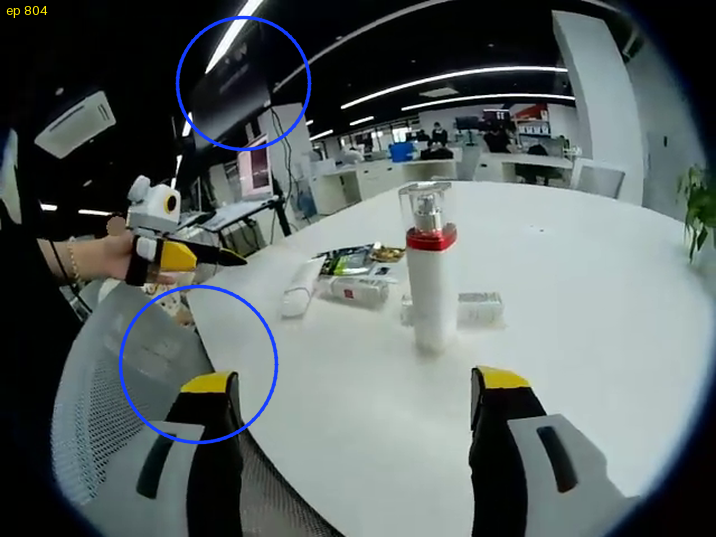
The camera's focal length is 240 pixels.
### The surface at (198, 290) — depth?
55.8cm

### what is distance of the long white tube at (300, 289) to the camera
36.5cm

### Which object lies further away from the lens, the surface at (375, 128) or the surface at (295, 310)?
the surface at (375, 128)

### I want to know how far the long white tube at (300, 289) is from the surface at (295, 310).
3.5cm

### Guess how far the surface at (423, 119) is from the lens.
490.6cm

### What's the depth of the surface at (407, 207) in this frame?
18.9cm

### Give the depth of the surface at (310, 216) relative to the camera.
421.9cm

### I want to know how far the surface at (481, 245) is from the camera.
41.3cm

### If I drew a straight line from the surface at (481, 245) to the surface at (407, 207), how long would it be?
30.2cm

